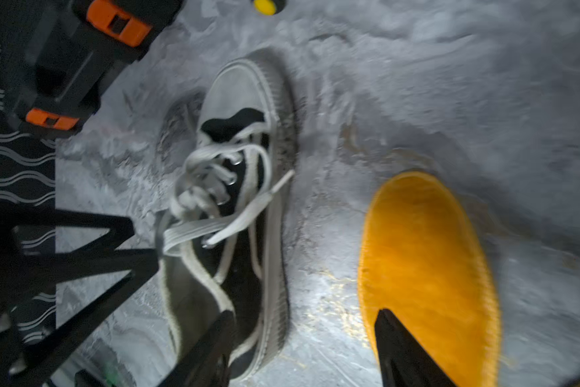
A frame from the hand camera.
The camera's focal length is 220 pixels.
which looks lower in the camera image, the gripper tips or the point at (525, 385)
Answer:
The point at (525, 385).
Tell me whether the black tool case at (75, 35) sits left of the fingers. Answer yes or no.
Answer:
Yes.
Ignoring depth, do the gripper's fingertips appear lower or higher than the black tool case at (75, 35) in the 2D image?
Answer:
Lower.
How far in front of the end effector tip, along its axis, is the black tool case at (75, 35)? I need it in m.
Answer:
0.237m.
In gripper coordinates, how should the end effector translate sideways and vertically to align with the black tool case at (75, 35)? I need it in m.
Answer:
0.265m to the left, then 0.126m up.
